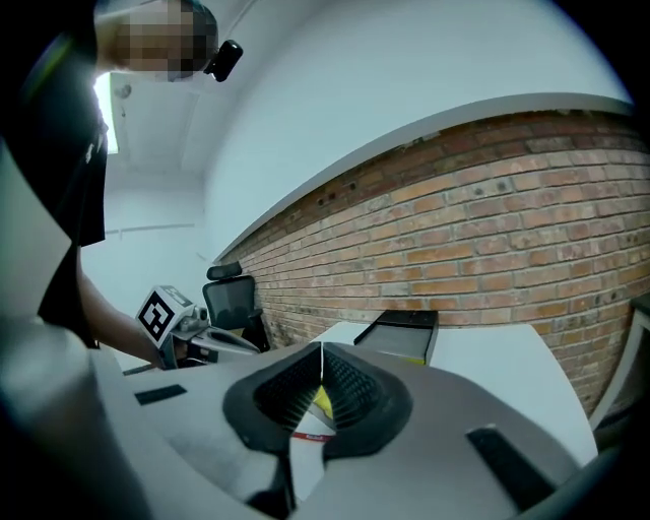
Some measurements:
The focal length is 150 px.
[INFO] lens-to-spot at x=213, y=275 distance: 1.222 metres
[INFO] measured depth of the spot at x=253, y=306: 1.280 metres
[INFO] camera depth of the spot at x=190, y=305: 0.194 metres
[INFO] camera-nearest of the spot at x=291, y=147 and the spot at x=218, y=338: the spot at x=218, y=338
